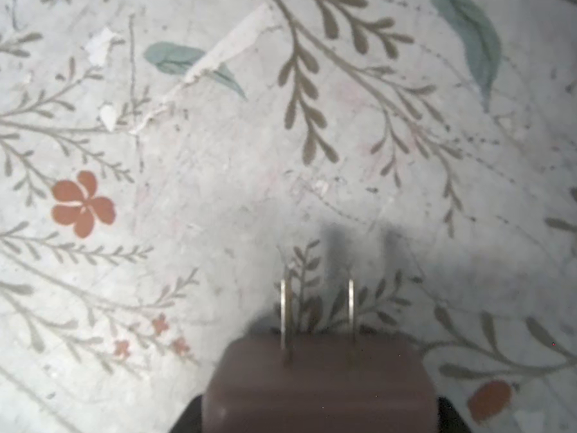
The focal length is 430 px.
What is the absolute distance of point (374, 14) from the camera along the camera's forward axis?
95mm

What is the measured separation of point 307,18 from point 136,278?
0.07 meters

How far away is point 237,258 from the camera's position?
0.10m

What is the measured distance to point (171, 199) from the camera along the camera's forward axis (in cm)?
10.2

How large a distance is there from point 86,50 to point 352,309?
0.08 metres

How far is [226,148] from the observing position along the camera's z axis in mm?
100

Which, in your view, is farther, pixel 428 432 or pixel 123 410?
pixel 123 410

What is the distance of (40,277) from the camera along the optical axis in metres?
0.11

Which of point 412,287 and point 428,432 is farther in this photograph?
point 412,287

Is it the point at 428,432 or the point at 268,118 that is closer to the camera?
the point at 428,432

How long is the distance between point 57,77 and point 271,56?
49 millimetres

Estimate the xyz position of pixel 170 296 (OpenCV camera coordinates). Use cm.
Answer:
(-2.6, 1.6, 10.4)

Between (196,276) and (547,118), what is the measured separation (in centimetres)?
8.7

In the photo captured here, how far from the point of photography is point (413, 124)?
0.10 m

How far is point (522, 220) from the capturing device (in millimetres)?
95

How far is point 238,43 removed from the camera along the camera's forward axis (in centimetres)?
9.8

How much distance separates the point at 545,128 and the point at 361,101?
0.04 meters

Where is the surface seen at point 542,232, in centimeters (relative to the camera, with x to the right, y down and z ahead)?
(5.9, 0.3, 9.5)

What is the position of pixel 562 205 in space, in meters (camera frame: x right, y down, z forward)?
(0.064, -0.002, 0.094)

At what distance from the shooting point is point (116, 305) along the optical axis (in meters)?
0.10

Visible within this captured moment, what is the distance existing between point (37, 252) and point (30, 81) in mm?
36
